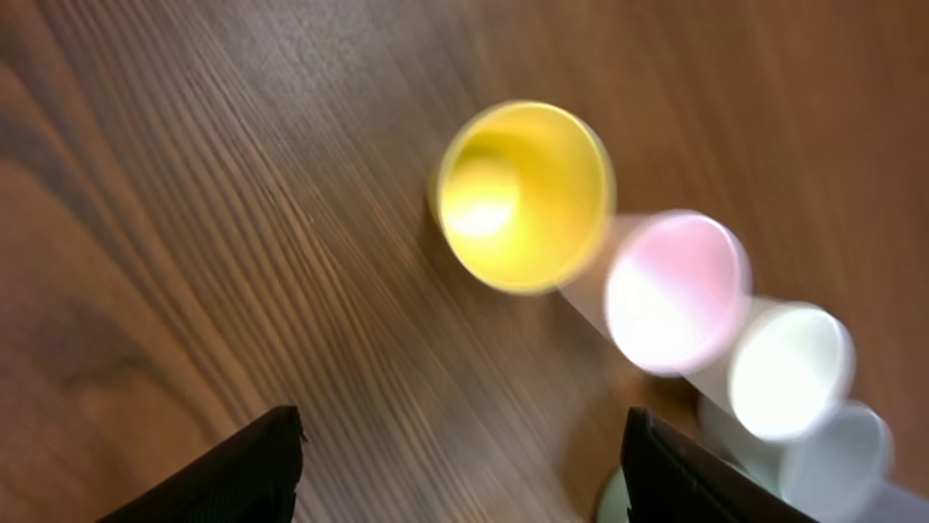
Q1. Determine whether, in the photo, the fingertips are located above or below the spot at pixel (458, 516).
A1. Above

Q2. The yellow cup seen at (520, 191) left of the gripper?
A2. Nope

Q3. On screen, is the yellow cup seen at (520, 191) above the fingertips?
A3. Yep

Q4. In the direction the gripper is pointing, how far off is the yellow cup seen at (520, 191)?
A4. ~0.196 meters

